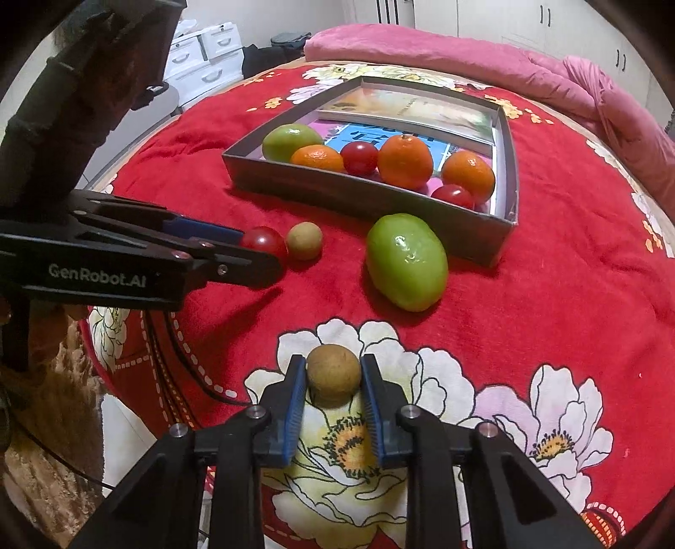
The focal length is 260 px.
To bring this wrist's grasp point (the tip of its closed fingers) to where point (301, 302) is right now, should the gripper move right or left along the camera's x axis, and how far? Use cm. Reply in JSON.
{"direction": "left", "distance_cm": 2.0}

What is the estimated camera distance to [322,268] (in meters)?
0.15

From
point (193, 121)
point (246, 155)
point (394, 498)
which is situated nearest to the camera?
point (394, 498)

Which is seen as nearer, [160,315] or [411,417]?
[411,417]

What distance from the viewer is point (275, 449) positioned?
0.07 meters

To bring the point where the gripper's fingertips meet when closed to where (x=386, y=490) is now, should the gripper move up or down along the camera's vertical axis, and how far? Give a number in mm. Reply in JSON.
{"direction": "down", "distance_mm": 50}

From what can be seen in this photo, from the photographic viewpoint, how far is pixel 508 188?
150mm

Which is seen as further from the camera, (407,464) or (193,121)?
(193,121)

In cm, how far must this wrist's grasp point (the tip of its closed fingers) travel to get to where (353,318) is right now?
2.7

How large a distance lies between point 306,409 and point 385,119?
0.910ft

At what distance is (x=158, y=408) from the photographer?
12.8 centimetres

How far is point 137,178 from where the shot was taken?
0.25 m

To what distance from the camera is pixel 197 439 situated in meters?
0.07

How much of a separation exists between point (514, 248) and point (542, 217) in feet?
0.19

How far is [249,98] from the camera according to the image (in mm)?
349

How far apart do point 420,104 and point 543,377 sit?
0.34 metres

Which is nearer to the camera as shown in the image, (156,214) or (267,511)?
(267,511)

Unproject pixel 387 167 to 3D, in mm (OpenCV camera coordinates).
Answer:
(37, -89, 161)

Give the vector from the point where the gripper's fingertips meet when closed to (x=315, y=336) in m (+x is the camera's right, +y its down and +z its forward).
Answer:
(-0.011, -0.015, 0.004)

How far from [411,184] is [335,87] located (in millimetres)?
243

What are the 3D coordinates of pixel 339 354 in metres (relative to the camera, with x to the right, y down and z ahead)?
(0.002, 0.025, 0.111)

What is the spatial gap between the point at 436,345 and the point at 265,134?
0.24 m

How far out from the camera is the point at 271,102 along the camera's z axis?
312 millimetres

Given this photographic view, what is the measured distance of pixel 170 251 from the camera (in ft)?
0.23

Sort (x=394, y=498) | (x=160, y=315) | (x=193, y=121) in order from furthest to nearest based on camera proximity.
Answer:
(x=193, y=121), (x=160, y=315), (x=394, y=498)

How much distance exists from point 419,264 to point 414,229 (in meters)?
0.02

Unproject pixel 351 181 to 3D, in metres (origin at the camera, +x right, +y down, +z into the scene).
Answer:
(0.010, -0.068, 0.144)
